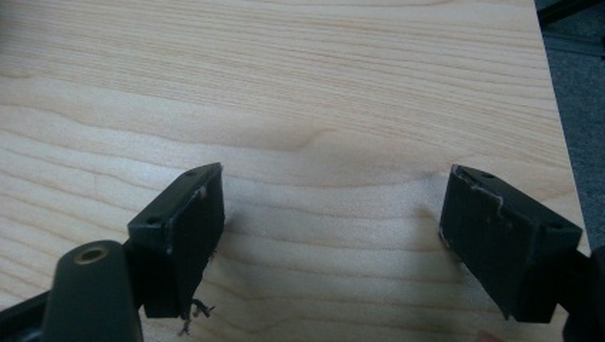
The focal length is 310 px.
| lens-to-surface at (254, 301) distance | 9.3 cm. |
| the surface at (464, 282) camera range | 9.5 cm. |
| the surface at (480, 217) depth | 7.4 cm. |
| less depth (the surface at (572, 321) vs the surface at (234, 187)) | The surface at (572, 321). |
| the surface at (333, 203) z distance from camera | 10.8 cm. |
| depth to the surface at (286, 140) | 12.1 cm. |
